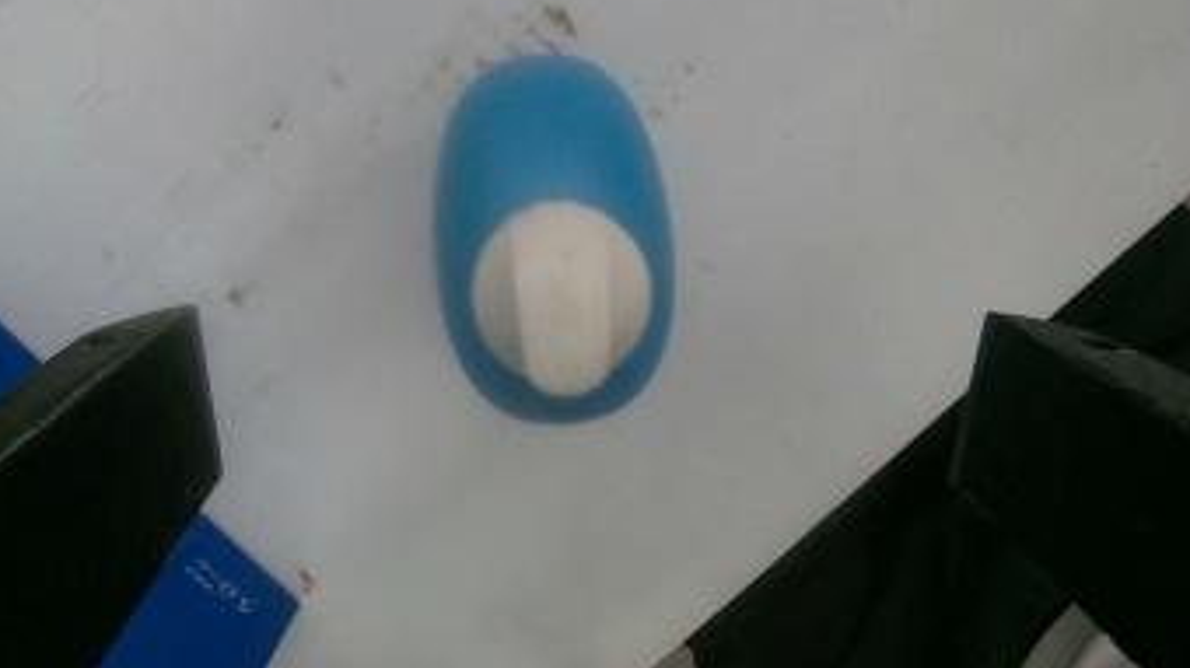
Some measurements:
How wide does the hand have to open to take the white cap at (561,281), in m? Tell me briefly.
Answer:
Edge to edge, the white cap at (561,281) spans 0.032 meters.
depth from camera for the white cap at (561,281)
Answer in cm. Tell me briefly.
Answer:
From the lens, the white cap at (561,281) is about 13.1 centimeters away.
